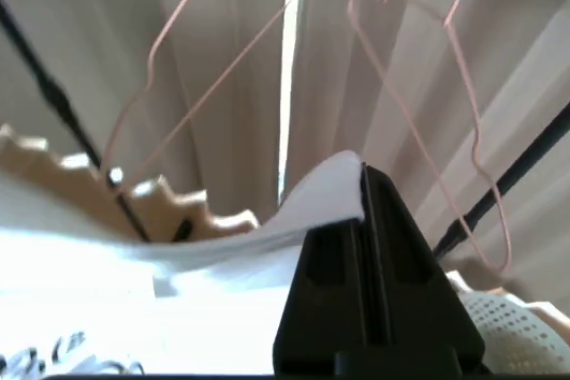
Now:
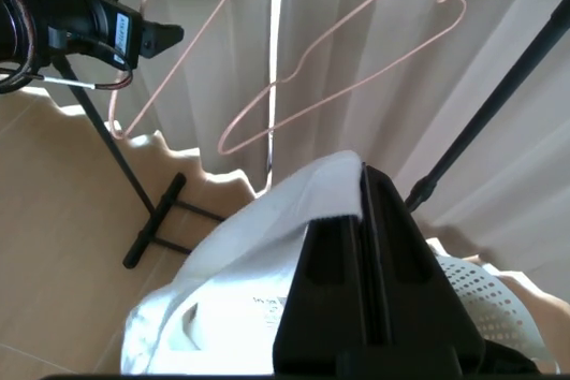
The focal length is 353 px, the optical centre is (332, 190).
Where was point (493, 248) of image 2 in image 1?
[519, 278]
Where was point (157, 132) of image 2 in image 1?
[161, 177]
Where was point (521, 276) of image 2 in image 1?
[549, 305]
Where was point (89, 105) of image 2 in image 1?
[96, 159]
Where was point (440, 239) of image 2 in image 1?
[461, 272]
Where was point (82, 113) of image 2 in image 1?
[84, 164]
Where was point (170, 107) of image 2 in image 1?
[176, 154]
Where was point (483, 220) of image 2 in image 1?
[508, 250]
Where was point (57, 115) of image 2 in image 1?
[59, 168]
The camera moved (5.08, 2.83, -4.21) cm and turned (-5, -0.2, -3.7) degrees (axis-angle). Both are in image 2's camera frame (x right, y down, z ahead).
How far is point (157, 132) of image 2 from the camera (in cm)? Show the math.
Same point in image 1: (161, 177)
Lens distortion: small
Corrected for the turn = (161, 177) rotated by (5, 0.2, 3.7) degrees = (163, 135)
Parallax in x = 163 - 157 = 6 px, too small to triangulate
Depth ≈ 149.7 cm
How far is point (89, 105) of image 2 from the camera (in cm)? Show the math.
Same point in image 1: (96, 159)
Lens distortion: small
Corrected for the turn = (96, 159) rotated by (5, 0.2, 3.7) degrees = (98, 112)
Parallax in x = 98 - 89 = 9 px, too small to triangulate
Depth ≈ 78.8 cm
